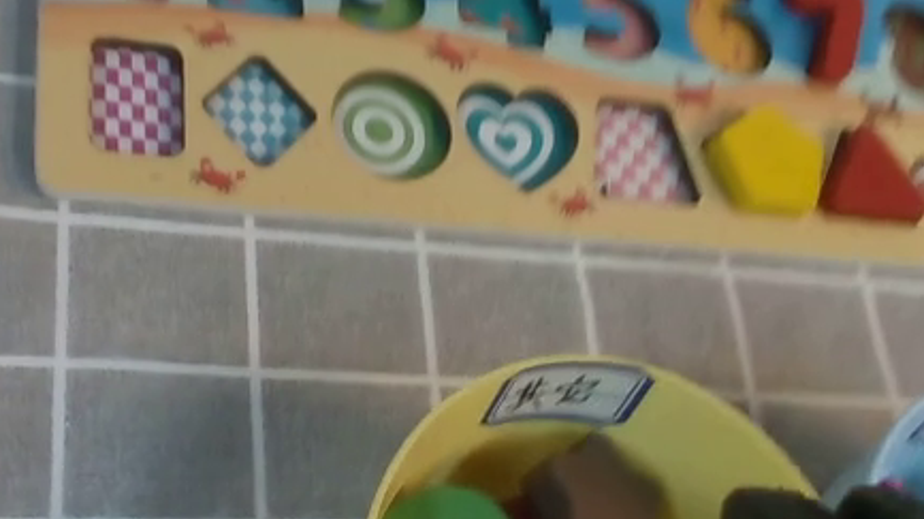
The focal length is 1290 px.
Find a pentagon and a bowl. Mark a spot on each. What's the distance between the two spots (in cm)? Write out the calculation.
Pentagon: pixel (765, 159), depth: about 37.8 cm
Bowl: pixel (395, 468), depth: about 26.3 cm
Difference across the image: about 13.5 cm
Depth difference = 37.8 - 26.3 = 11.5 cm
Distance = sqrt(difference across the image^2 + depth difference^2) = sqrt(13.5^2 + 11.5^2) = 17.7 cm
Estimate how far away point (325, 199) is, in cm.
33.5
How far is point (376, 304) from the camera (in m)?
0.331
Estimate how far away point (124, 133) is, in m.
0.329
